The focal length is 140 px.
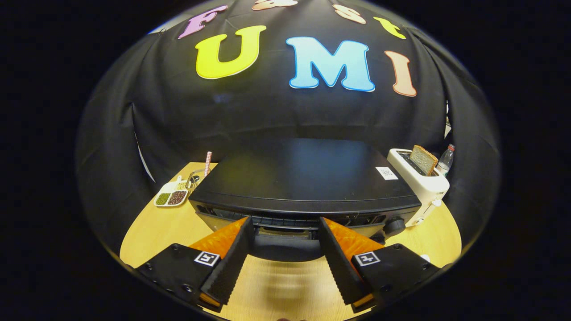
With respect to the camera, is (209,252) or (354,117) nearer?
(209,252)

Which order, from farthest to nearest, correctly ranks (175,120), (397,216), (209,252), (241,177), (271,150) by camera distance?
(175,120) → (271,150) → (241,177) → (397,216) → (209,252)

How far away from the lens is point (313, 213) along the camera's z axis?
14.6 centimetres

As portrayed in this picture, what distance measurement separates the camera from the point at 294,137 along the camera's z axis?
0.564 m

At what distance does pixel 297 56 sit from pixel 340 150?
452mm

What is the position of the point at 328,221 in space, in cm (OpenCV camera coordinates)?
(4.1, 7.0, 13.2)

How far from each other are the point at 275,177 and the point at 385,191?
0.533 feet

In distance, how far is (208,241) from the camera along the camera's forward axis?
82mm

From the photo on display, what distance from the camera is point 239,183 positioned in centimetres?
19.7

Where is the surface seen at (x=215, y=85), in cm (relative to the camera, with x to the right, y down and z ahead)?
(-29.4, -35.3, 43.3)

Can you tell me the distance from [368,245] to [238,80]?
61.7 cm

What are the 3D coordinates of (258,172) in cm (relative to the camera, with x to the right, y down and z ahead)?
(-4.9, 1.8, 22.1)

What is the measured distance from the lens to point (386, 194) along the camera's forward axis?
0.160 m

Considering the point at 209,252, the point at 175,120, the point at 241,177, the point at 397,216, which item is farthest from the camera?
the point at 175,120

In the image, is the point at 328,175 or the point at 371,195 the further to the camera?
the point at 328,175

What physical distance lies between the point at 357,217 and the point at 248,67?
60.3 centimetres

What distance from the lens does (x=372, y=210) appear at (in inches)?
5.47

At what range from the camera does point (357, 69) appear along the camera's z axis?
0.411 meters

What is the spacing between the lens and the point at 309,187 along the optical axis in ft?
0.609

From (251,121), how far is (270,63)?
27.8 cm

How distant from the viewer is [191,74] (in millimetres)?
382

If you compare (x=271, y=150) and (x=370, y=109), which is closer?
(x=271, y=150)

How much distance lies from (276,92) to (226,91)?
0.651ft
